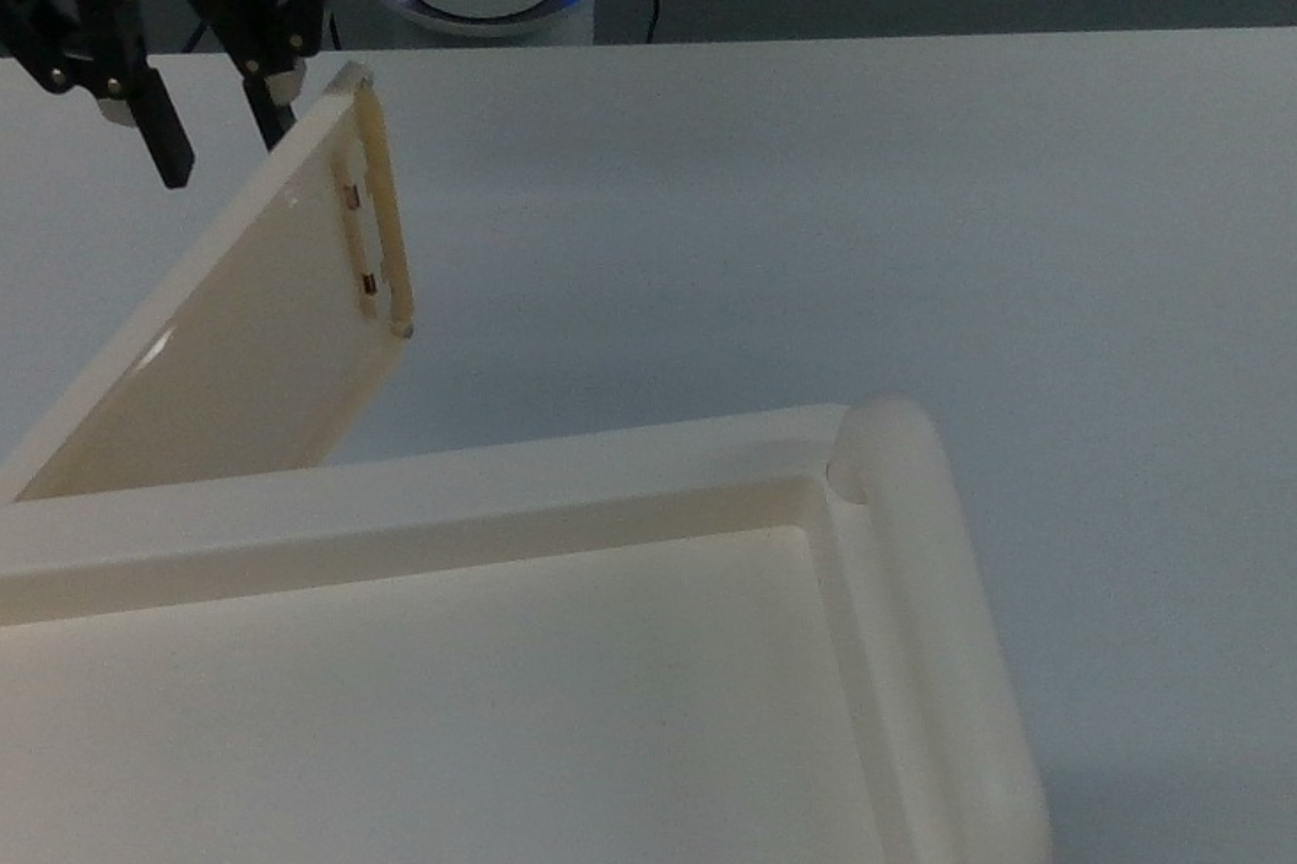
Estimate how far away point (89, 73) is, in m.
0.552
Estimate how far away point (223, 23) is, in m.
0.529
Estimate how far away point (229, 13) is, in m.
0.523
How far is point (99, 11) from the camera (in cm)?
52.4
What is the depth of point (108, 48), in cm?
53.9
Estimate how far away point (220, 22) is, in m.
0.526
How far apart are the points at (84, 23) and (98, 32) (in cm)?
0.5
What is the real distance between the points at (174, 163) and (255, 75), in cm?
5.6
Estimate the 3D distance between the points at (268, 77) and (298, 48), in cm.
1.7
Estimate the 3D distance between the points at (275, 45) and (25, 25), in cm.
8.3
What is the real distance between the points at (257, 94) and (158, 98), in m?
0.045
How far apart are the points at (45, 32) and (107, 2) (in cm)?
3.3
